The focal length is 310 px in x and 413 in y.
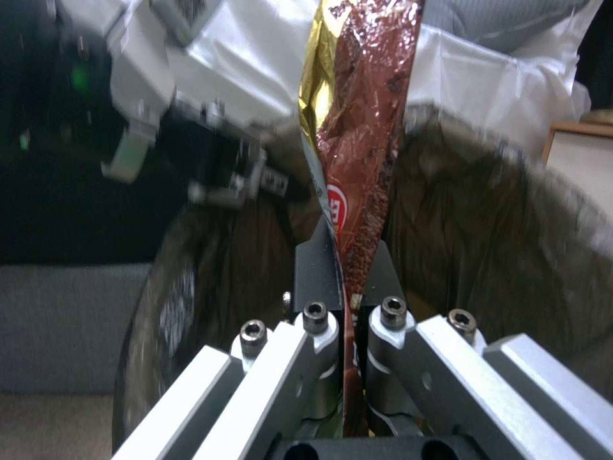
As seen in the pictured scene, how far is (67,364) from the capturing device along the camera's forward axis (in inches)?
17.66

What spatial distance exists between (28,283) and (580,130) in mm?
966

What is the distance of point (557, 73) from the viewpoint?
67.0 cm

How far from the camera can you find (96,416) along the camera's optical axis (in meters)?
0.436

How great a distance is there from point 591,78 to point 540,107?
0.272m

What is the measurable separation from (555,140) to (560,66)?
5.13 inches

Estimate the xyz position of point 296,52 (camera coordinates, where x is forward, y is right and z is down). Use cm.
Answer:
(44.4, -1.6, -19.1)

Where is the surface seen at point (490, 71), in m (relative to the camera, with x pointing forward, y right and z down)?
(0.623, 0.367, -0.239)

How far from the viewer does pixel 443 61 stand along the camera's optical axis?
57.3cm

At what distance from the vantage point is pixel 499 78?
63.4 centimetres

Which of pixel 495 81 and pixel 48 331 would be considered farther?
pixel 495 81

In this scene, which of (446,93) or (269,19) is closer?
(269,19)

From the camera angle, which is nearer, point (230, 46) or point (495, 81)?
point (230, 46)

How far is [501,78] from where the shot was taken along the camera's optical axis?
0.635 m

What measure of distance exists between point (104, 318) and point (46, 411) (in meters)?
0.113

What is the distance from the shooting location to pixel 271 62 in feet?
1.412

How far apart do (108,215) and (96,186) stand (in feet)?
0.108

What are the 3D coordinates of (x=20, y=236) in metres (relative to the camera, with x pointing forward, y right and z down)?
(0.394, -0.366, 0.006)

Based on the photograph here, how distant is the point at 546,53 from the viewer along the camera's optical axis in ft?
2.318

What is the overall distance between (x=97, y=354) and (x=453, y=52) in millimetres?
712

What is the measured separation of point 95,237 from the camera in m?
0.427
